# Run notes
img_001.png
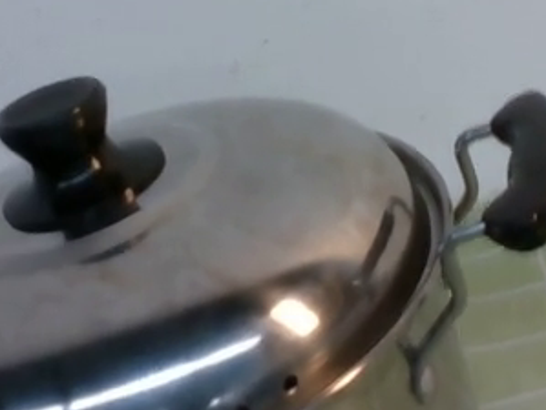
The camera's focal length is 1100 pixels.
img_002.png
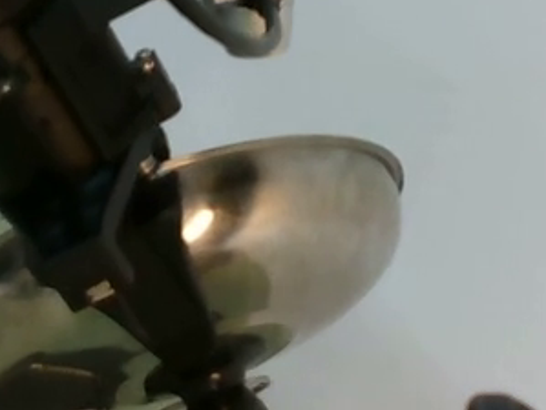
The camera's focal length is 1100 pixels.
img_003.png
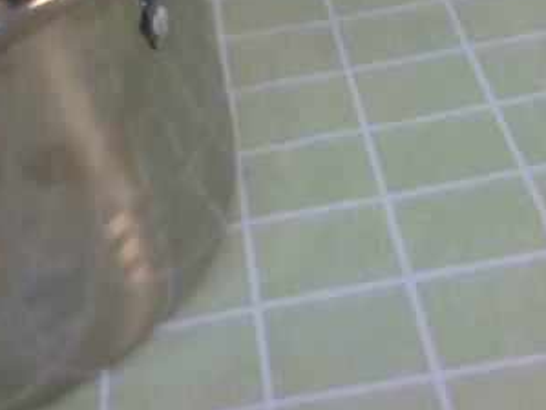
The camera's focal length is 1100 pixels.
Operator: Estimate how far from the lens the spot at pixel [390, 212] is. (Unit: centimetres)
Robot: The camera sees the spot at pixel [390, 212] at a depth of 39.3 centimeters.
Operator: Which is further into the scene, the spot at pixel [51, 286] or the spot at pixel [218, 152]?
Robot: From the camera's viewpoint, the farther of the spot at pixel [51, 286] and the spot at pixel [218, 152] is the spot at pixel [218, 152].
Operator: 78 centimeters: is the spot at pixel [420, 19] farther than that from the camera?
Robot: No.
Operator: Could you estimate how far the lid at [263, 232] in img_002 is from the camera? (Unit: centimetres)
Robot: From the lens, the lid at [263, 232] in img_002 is about 37.8 centimeters away.
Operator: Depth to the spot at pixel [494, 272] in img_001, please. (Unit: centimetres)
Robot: From the lens, the spot at pixel [494, 272] in img_001 is about 57.5 centimeters away.
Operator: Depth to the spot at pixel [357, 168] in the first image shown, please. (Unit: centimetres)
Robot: The distance between the lens and the spot at pixel [357, 168] in the first image shown is 36.7 centimeters.
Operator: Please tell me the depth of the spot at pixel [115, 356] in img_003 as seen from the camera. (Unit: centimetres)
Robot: The spot at pixel [115, 356] in img_003 sits 35.2 centimeters from the camera.
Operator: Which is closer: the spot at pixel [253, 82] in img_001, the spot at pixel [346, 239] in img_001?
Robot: Looking at the spot at pixel [253, 82] in img_001 and the spot at pixel [346, 239] in img_001, what sits nearer the lens is the spot at pixel [346, 239] in img_001.
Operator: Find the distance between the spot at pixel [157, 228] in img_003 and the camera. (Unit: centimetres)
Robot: The spot at pixel [157, 228] in img_003 lies at roughly 34.0 centimeters from the camera.
